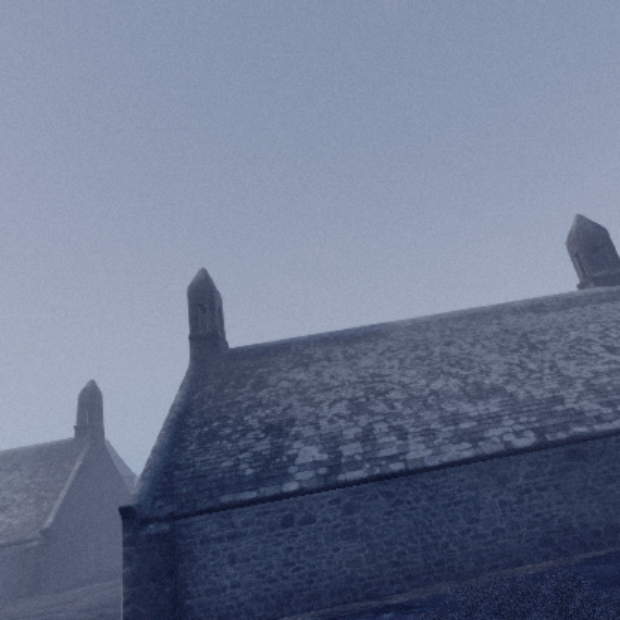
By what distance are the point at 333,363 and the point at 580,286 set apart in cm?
1345

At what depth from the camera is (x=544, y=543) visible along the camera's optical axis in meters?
12.8

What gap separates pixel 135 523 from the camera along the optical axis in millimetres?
13339

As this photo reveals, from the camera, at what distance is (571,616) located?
7.60 metres

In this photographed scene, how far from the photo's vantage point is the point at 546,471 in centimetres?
1337

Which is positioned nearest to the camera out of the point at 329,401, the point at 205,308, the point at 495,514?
the point at 495,514

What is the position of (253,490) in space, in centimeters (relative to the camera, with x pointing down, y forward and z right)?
(507, 1378, -154)

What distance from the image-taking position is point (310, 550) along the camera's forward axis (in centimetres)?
1317

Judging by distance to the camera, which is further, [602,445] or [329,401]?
[329,401]

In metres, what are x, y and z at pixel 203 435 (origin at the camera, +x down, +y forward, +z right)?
(4.20, 16.44, -3.47)

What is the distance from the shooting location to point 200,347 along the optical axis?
21057 millimetres

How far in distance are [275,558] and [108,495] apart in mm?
28479

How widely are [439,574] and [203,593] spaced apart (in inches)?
244

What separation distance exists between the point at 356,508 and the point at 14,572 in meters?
24.9

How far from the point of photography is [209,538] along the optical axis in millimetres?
13445

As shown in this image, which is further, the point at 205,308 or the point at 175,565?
the point at 205,308

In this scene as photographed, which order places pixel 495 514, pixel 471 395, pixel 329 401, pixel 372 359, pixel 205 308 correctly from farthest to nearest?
pixel 205 308
pixel 372 359
pixel 329 401
pixel 471 395
pixel 495 514

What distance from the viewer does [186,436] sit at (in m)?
16.5

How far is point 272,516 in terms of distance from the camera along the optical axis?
13511mm

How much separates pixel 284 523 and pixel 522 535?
6.45 metres

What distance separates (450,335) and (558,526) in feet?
28.3

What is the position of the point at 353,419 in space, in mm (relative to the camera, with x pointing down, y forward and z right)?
(3618, 15886, 1478)

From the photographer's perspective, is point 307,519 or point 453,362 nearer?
point 307,519
